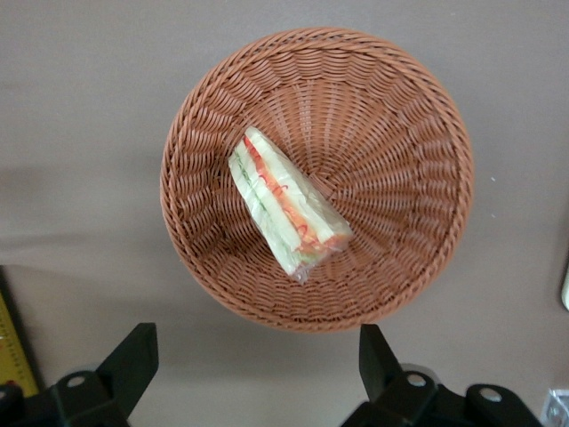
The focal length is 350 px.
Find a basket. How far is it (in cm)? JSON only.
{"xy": [358, 115], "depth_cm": 34.1}
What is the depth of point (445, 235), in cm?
33.7
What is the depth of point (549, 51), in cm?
33.2
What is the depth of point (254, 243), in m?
0.386
